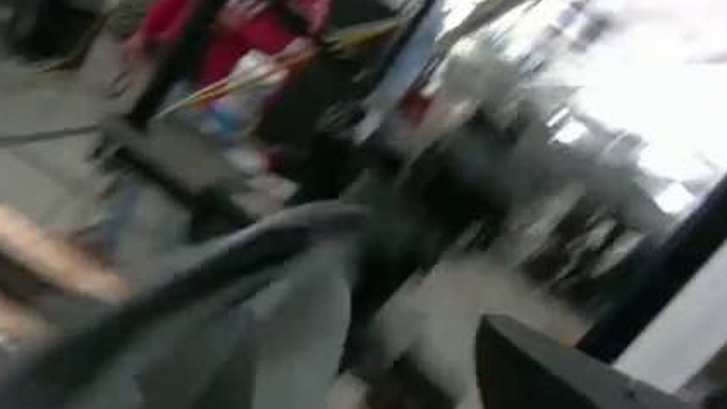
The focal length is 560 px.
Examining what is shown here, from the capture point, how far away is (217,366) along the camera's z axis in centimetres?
7.6

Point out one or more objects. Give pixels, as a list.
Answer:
- cloth [260,317]

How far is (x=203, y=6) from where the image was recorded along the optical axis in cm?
86.3

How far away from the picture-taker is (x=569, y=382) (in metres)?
0.075

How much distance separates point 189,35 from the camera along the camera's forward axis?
2.869ft

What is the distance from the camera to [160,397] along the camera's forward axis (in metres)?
0.065

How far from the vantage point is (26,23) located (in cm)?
353.8

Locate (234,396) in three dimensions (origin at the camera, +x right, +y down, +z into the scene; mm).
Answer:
(-20, 30, 85)

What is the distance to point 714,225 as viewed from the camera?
560 mm

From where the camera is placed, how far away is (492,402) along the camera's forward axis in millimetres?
96
